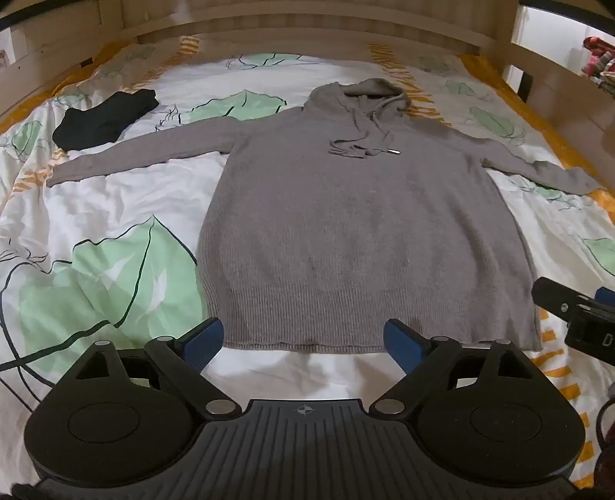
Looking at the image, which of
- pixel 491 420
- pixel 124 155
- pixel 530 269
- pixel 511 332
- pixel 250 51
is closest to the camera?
pixel 491 420

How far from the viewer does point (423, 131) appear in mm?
489

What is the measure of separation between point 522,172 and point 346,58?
2.340ft

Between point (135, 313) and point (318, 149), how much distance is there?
1.162 ft

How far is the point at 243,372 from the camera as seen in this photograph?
22.7 cm

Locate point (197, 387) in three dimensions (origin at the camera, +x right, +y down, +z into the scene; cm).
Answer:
(-2.9, 3.5, 6.7)

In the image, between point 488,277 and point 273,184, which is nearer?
point 488,277

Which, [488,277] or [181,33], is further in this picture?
[181,33]

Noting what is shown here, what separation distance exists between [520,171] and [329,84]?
45.9cm

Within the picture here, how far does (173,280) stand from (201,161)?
8.58 inches

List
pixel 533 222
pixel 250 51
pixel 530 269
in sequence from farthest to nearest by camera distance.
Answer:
pixel 250 51
pixel 533 222
pixel 530 269

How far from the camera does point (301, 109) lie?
1.718ft

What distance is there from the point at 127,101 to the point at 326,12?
0.89 meters

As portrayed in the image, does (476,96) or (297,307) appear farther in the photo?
(476,96)

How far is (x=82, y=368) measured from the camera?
65mm

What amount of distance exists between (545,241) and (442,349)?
38.2cm

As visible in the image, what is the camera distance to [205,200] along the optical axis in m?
0.36

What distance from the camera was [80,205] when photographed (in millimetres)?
363

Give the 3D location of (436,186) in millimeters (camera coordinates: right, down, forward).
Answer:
(193, -103, 378)

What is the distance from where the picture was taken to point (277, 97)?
58.6 centimetres

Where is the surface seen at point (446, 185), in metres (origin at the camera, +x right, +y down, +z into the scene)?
(0.210, -0.106, 0.381)

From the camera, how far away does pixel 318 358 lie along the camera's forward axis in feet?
0.78

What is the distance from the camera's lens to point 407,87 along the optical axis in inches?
25.51
